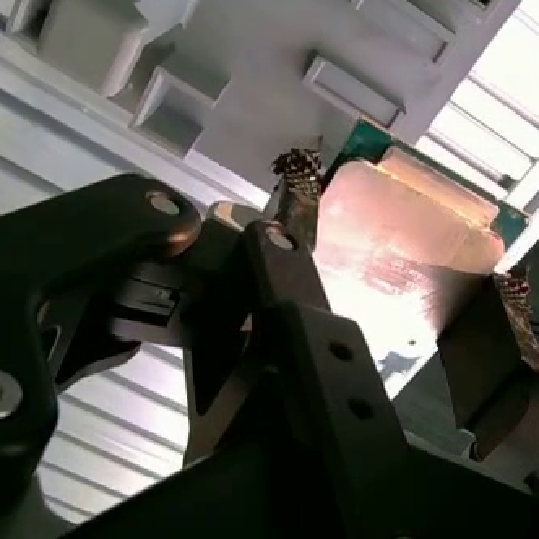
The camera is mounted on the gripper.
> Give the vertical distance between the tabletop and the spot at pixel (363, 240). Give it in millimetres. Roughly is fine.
245mm
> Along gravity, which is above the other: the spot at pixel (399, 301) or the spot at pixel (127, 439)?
The spot at pixel (399, 301)
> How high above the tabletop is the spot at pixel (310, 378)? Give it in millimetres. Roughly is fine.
308mm
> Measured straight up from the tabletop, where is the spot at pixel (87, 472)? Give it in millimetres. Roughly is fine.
0mm
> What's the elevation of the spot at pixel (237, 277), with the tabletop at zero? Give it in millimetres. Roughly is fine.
279mm
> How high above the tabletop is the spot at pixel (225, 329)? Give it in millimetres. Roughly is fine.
283mm
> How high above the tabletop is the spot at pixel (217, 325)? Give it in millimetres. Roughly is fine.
282mm
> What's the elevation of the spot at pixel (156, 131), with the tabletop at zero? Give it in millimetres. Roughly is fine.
40mm
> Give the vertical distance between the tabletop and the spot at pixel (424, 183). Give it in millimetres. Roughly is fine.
243mm
